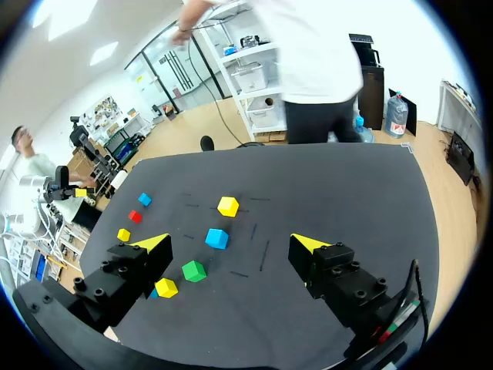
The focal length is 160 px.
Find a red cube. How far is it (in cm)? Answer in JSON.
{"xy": [134, 216], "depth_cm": 43.7}
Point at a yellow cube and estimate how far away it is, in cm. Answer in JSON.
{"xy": [228, 206], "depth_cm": 32.7}
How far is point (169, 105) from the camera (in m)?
3.907
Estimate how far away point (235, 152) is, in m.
0.496
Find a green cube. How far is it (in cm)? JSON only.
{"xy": [194, 273], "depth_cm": 24.8}
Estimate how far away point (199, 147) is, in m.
2.287
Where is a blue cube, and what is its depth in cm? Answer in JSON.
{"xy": [216, 239], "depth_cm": 28.1}
